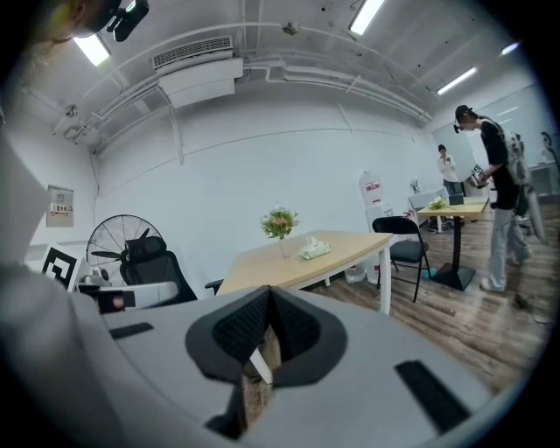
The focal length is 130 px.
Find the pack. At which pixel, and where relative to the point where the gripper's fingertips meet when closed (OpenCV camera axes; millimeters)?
(314,250), offset (216, 93, 574)

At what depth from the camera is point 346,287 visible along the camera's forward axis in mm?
1366

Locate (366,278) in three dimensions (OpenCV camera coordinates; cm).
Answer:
(112.1, 68.4, 137.6)

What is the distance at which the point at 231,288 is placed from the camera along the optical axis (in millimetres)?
561

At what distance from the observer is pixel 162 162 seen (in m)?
1.308

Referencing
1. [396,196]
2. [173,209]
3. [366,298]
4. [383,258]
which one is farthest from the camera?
[396,196]

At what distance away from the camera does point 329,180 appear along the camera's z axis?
1.646m

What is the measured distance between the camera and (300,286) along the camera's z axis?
0.518 m

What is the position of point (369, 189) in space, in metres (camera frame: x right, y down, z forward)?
(1.305, -0.469, 1.576)

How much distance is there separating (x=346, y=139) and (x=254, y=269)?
2.242m

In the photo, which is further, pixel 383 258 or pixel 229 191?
pixel 229 191

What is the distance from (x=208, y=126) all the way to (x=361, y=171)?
89.97 inches

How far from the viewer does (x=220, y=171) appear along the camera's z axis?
143.7cm

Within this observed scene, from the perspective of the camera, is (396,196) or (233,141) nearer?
(233,141)

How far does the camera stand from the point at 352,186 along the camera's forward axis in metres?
1.704

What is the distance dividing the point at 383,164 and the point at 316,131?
53.77 inches

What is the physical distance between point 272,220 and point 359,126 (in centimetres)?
245.1

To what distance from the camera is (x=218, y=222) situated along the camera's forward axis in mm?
1426
